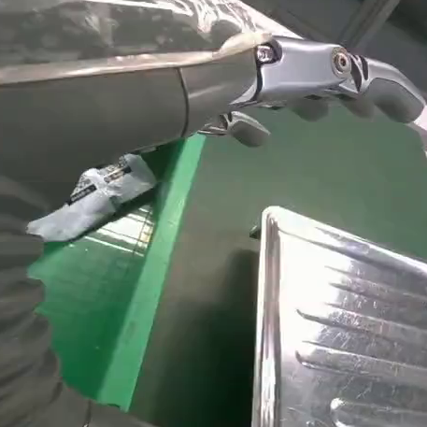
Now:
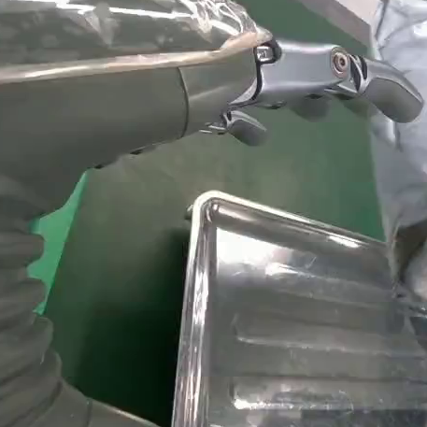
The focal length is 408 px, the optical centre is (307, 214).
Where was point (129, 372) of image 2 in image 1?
[210, 358]
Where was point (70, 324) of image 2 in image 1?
[164, 315]
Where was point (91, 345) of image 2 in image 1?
[180, 333]
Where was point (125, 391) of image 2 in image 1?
[207, 373]
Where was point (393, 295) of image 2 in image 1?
out of view
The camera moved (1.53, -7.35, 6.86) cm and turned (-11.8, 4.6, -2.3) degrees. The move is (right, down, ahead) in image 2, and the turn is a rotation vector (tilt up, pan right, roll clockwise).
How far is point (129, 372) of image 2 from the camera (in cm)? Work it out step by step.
Same point in image 1: (210, 358)
Lens distortion: small
With the camera's turn undone = (210, 358) rotated by (11.8, -4.6, 2.3) degrees = (176, 266)
Disparity in y = 266 - 372 = -106 px
Pixels from centre = 266 - 214 = 52 px
Depth = (focal length * move down - pixels from centre * move ahead) / disparity = (408 * (-7.35) - 52 * 6.86) / (-106) = (-2998.8 - 356.72) / (-106) = -3355.52 / (-106) = 31.7 cm
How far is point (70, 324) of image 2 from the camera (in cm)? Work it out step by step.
Same point in image 1: (164, 315)
Lens distortion: small
With the camera's turn undone = (164, 315) rotated by (11.8, -4.6, 2.3) degrees = (128, 224)
Disparity in y = 224 - 324 = -100 px
Pixels from centre = 224 - 214 = 10 px
Depth = (focal length * move down - pixels from centre * move ahead) / disparity = (408 * (-7.35) - 10 * 6.86) / (-100) = (-2998.8 - 68.6) / (-100) = -3067.4 / (-100) = 30.7 cm
